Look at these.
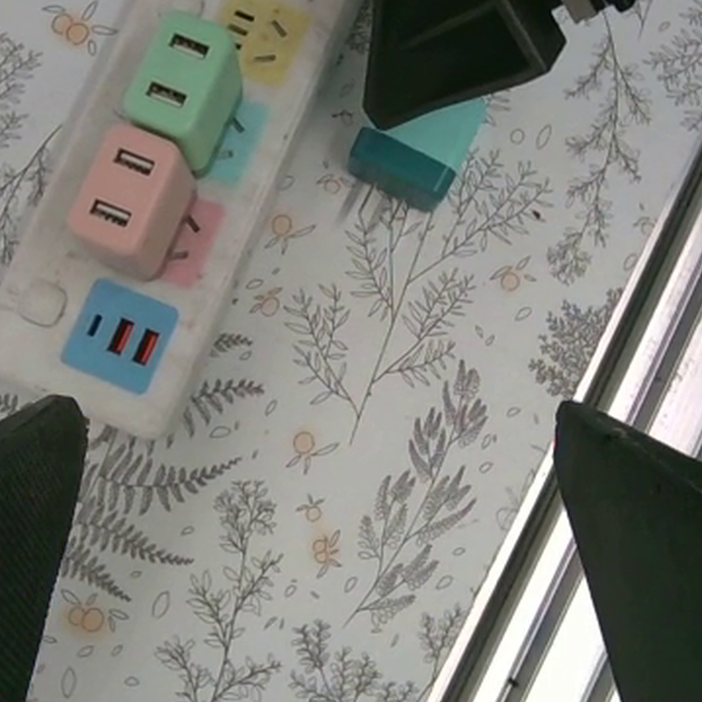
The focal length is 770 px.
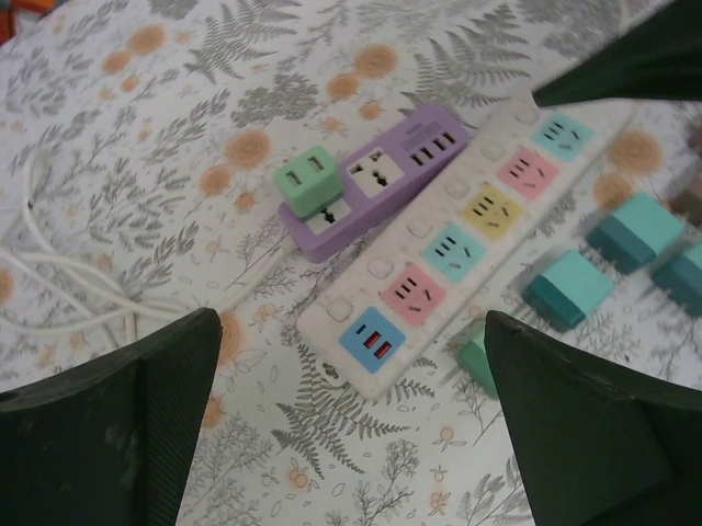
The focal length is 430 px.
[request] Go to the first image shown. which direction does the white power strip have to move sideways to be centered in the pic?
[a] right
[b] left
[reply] a
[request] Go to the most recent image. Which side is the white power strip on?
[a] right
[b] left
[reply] a
